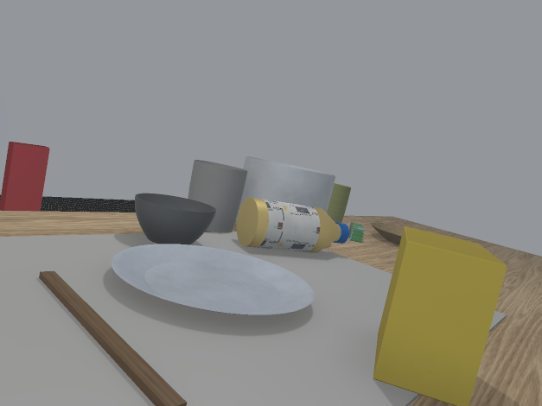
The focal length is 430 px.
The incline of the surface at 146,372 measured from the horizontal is 0°.
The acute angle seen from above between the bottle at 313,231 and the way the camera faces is 62°.
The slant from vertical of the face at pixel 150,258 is 69°.
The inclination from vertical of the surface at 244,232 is 0°.
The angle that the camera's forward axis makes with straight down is 83°.
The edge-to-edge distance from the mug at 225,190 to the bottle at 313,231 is 1 inch.
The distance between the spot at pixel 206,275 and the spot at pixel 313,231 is 8 inches.
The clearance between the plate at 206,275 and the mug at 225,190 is 6 inches.
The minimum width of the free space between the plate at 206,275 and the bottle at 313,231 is 3 inches.
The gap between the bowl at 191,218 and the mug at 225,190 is 2 inches.
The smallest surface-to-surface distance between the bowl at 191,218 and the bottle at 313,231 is 2 inches.
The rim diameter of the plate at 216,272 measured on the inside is 7 inches.
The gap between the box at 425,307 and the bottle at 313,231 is 9 inches.
